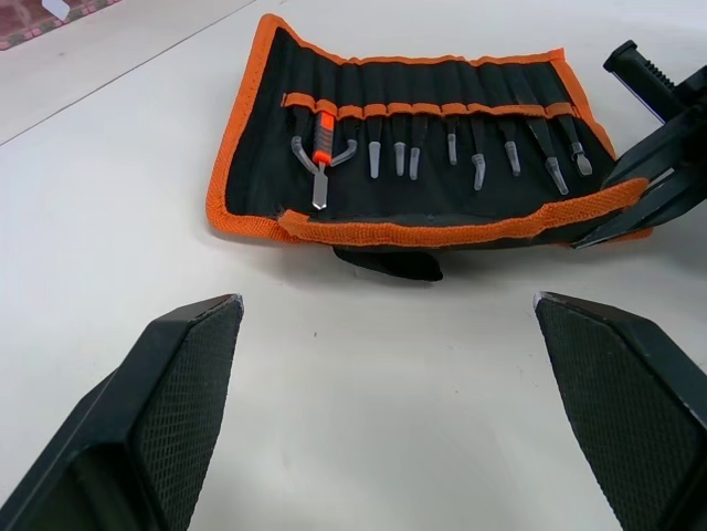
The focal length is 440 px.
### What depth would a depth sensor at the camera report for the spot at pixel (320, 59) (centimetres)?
The spot at pixel (320, 59) appears at a camera distance of 27.4 centimeters.

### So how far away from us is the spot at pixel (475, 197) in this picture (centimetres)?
The picture puts the spot at pixel (475, 197) at a depth of 21.0 centimeters.

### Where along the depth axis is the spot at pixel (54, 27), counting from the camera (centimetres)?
Measured from the camera, the spot at pixel (54, 27) is 33.0 centimeters away.

